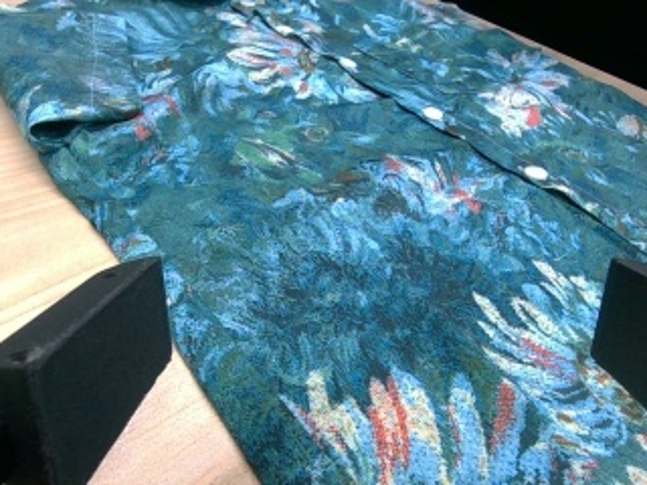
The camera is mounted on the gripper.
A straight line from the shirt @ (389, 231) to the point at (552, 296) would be 0.072 meters long.
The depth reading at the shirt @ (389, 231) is 0.189 meters.
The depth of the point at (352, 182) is 0.210 meters.
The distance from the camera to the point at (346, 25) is 0.388 meters.
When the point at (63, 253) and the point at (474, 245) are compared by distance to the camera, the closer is the point at (63, 253).
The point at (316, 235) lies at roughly 0.178 meters from the camera.
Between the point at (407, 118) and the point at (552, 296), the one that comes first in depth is the point at (552, 296).
